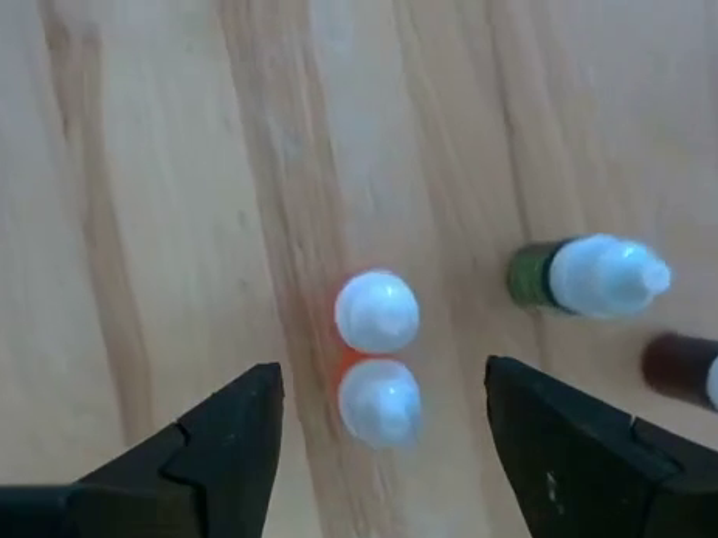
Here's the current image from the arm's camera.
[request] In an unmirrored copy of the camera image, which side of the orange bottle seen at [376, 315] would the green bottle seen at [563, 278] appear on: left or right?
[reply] right
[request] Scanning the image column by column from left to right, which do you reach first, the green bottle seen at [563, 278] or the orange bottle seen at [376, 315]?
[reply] the orange bottle
